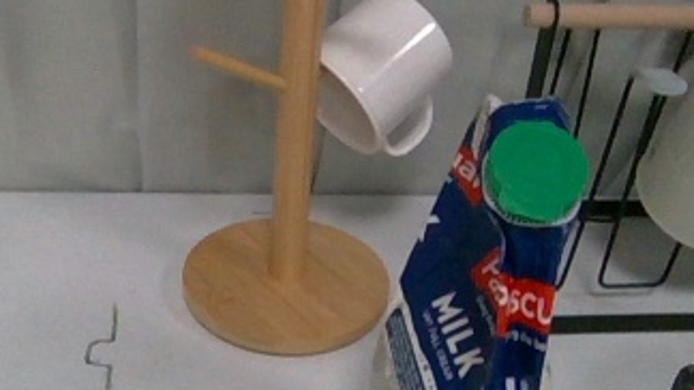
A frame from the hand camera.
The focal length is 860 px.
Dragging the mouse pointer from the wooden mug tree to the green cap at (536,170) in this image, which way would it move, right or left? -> right
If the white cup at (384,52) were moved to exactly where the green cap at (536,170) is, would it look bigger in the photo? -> yes
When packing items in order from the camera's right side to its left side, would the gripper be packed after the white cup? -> yes
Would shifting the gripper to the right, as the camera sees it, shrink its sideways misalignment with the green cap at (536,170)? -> yes
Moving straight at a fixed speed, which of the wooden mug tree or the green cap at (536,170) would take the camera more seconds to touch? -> the wooden mug tree
